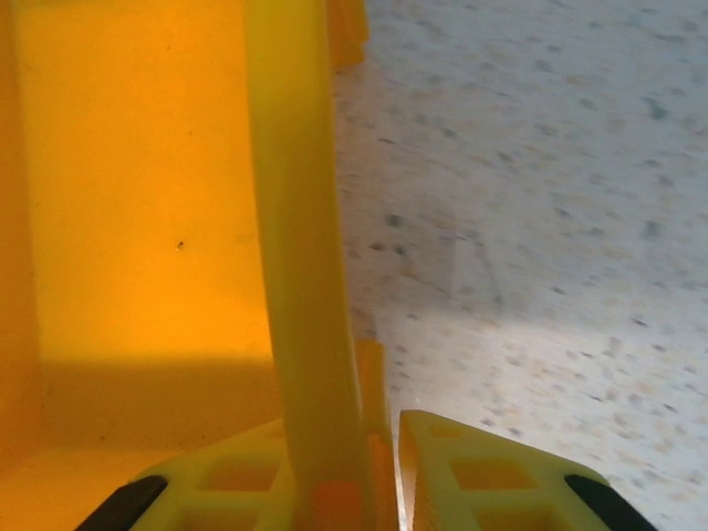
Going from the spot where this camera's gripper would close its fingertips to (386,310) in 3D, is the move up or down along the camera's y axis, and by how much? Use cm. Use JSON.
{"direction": "up", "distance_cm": 2.3}

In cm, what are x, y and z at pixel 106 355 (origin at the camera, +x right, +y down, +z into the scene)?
(-7.9, 2.7, 13.6)

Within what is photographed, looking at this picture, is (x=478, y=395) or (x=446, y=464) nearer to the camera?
(x=446, y=464)

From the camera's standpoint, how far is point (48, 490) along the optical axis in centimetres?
12.5

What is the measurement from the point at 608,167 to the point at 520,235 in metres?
0.030

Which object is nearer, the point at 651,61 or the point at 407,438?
the point at 407,438

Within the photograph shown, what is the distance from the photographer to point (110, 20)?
0.129 meters

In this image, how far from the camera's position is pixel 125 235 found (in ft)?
0.435

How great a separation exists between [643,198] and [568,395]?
0.060m

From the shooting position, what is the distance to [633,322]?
4.81 inches

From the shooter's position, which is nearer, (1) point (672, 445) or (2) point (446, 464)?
(2) point (446, 464)

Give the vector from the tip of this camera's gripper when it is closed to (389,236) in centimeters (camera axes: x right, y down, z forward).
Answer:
(0.9, -4.5, 3.5)

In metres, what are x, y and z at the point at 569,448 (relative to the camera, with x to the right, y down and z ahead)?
(0.063, 0.053, 0.126)

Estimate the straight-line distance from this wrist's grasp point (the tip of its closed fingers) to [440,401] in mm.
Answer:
44

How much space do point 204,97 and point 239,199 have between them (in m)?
0.032

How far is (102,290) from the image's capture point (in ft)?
0.442

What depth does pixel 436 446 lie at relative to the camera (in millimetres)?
72

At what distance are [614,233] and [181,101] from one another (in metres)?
0.131

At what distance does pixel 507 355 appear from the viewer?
0.415 ft

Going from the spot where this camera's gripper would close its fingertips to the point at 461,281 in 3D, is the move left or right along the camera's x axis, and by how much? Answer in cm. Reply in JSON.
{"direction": "right", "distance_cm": 3.0}

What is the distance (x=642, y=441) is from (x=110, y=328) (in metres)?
0.164

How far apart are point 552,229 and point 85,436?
158 millimetres

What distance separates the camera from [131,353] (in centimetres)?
13.5

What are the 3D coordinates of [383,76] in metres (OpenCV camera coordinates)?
(0.008, -0.056, 0.125)

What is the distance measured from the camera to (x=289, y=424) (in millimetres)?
57
